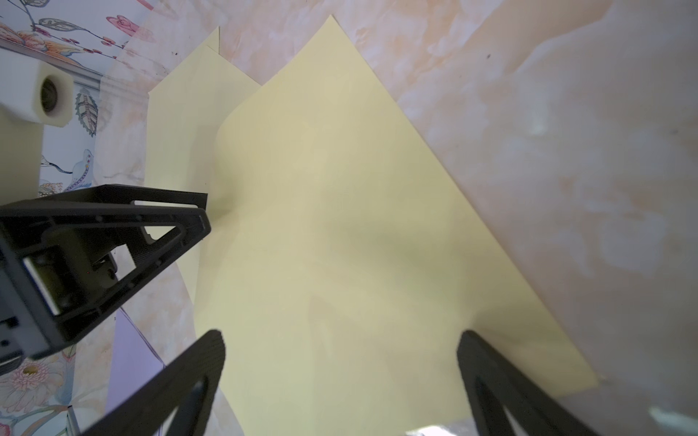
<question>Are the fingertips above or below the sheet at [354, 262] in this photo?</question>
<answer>below</answer>
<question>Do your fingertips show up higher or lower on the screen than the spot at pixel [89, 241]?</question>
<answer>lower</answer>
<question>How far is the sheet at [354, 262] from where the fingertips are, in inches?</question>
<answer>1.6 in</answer>
